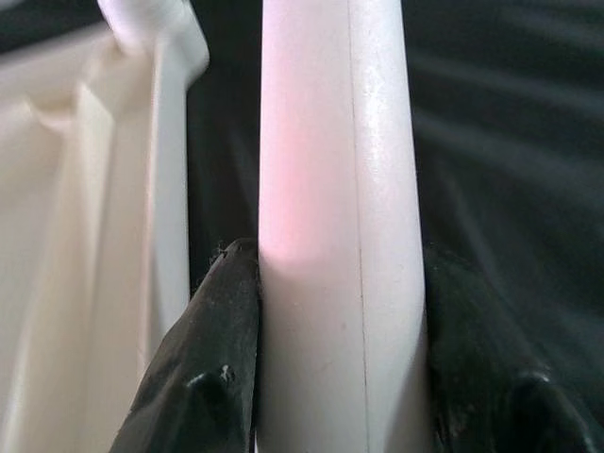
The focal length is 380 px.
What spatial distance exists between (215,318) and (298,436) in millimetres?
26

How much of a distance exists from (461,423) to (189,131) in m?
0.173

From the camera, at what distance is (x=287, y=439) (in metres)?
0.069

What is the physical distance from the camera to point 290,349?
0.070 metres

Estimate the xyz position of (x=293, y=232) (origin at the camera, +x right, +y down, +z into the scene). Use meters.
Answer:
(-0.002, 0.002, 0.074)

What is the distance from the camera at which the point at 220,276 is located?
75 mm

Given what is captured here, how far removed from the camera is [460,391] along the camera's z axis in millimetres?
60

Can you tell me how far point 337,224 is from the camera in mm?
72

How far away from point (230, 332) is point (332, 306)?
18mm

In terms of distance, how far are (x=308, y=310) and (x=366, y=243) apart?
0.016 metres

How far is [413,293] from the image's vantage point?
7.1 centimetres

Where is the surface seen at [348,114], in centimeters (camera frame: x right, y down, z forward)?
(1.0, -2.2, 7.8)

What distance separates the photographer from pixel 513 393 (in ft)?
0.176

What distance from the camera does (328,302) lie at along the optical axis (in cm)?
6.8

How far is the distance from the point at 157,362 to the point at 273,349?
2.1cm

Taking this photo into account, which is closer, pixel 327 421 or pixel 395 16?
pixel 327 421

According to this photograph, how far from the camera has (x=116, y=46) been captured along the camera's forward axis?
0.701ft

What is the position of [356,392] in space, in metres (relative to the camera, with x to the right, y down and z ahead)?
(0.009, 0.029, 0.065)

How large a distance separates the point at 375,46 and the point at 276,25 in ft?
0.077
